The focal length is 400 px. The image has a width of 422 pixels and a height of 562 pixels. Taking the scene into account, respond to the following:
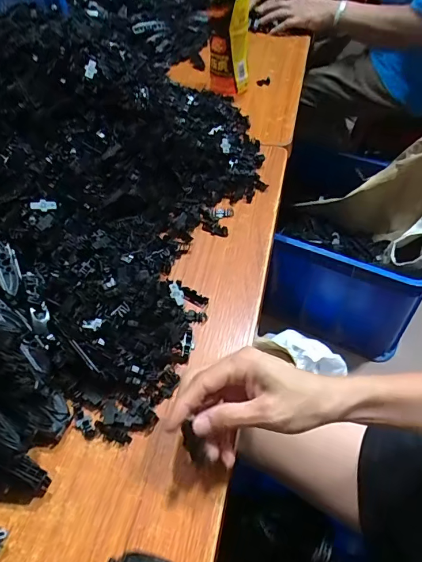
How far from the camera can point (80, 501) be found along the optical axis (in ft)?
1.011

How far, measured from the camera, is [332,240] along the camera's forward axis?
3.608ft

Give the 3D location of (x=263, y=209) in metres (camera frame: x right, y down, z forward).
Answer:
(0.069, -0.093, 0.532)

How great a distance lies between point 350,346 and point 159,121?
78.1cm

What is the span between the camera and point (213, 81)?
73.7cm

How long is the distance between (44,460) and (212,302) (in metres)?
0.214

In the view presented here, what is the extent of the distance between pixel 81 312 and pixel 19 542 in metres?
0.183

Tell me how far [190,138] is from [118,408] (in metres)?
0.371

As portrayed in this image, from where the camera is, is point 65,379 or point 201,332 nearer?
point 65,379

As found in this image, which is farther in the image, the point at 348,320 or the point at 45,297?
the point at 348,320

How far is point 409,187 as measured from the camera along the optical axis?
106.7 centimetres

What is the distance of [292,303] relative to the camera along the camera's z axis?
1.004 metres

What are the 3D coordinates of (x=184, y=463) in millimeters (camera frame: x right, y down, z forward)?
(-21, 149, 322)

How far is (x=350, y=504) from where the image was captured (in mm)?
488

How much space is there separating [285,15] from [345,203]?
1.539ft

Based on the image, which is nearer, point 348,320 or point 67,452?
point 67,452

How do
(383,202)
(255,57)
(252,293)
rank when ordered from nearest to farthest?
(252,293)
(255,57)
(383,202)

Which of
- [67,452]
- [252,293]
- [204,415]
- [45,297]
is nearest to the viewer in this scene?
[204,415]

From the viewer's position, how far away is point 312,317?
1025mm

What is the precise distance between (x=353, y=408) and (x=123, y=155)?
381 mm

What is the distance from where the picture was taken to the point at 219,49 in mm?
684

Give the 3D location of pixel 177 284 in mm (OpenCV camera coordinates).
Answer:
(-36, 4, 434)

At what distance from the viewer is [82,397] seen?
35.6 cm
